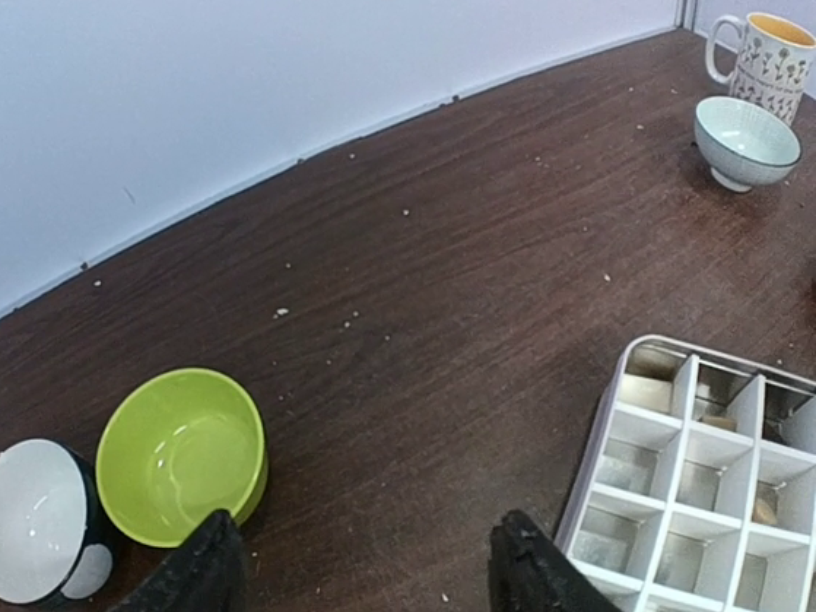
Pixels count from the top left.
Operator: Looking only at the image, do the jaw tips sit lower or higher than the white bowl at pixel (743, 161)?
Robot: lower
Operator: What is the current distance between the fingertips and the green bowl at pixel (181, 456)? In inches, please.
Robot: 9.8 inches
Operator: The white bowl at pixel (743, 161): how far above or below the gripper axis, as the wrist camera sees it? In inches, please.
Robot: up 1.9 inches
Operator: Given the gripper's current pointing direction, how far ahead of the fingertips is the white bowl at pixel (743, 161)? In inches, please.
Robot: 10.7 inches
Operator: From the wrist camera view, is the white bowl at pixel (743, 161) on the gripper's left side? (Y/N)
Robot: N
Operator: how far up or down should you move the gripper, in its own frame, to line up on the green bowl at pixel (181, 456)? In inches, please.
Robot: down 5.7 inches
